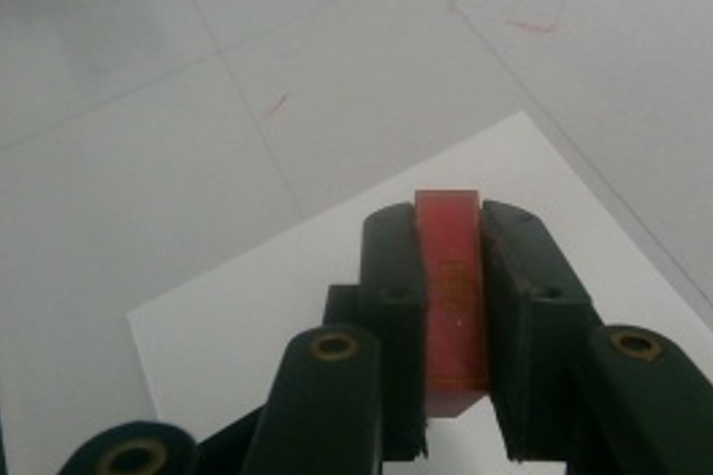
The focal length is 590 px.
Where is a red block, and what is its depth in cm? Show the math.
Position in the image: (445, 207)
Edge pixels: (446, 192), (457, 414)
Size in the image = sqrt((457 - 446)^2 + (414 - 192)^2) = 222 px
Real size: about 4.0 cm
Distance from the camera = focal length * real size / size in the image = 590 * 4.0 / 222 = 10.6 cm
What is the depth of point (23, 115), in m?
0.235
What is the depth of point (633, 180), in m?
0.189
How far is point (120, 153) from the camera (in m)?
0.219
